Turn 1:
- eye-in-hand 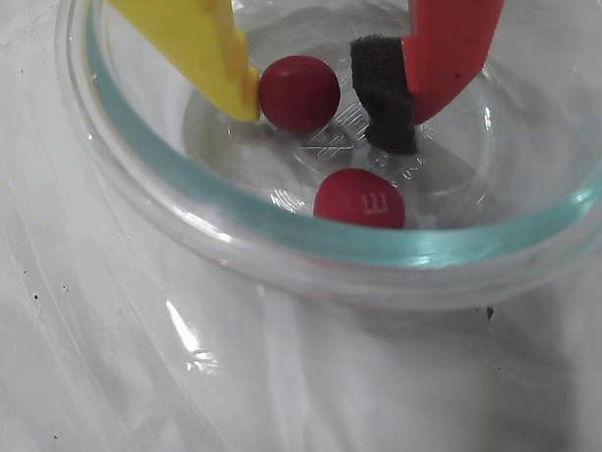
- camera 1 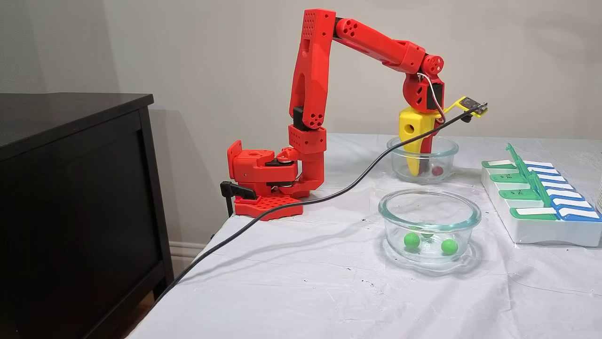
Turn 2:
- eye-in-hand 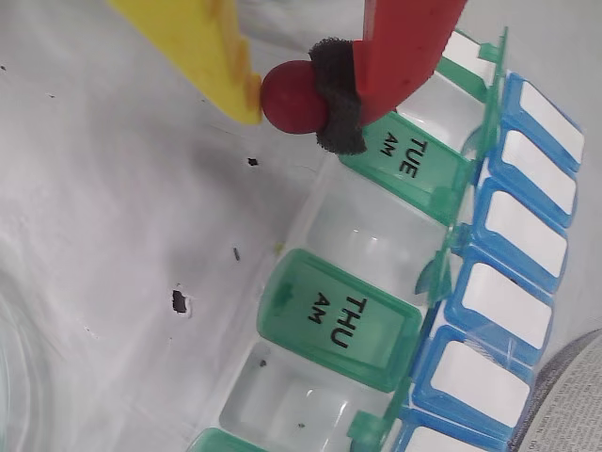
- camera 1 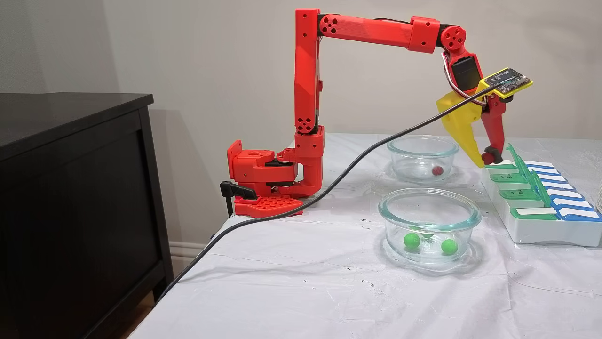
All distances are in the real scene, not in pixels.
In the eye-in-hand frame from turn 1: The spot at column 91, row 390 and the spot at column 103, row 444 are 2.1 centimetres apart.
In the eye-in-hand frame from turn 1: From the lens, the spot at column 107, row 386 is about 9.7 centimetres away.
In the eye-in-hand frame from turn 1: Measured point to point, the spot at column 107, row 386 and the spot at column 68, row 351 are 2.4 centimetres apart.
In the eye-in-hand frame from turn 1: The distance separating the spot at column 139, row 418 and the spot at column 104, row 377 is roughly 2.3 centimetres.
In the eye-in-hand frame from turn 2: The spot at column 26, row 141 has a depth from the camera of 13.9 centimetres.
